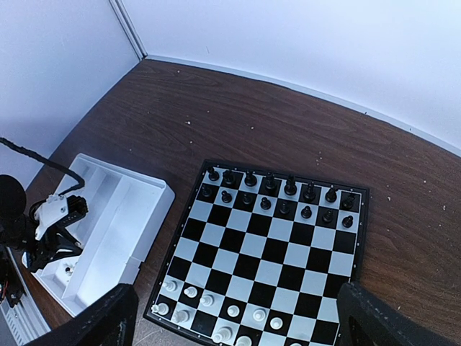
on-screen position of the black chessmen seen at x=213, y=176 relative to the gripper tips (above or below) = above
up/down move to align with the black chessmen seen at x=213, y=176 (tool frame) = down 8.0 centimeters
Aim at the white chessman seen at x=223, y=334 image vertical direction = down
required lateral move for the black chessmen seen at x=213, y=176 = left
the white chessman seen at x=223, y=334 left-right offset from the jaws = left 1.6 centimeters
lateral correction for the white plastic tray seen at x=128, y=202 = left
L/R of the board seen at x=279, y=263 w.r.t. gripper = right
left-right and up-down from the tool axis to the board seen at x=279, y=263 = right 5.9 centimeters / down 15.3 centimeters
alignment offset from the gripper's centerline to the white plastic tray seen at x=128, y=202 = left 20.0 centimeters / down 13.7 centimeters
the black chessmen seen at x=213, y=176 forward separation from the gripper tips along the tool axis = 29.8 centimeters
